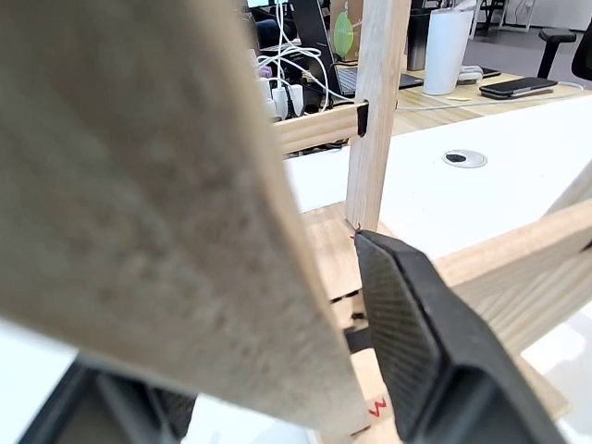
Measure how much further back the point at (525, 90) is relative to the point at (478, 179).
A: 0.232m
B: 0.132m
A: 0.232m
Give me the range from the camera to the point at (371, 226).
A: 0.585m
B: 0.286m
B: 0.286m
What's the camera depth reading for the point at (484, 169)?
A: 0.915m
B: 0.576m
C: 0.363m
C: 0.363m
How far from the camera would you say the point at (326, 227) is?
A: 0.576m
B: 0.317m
B: 0.317m
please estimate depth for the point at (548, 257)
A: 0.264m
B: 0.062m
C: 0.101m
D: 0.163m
C: 0.101m
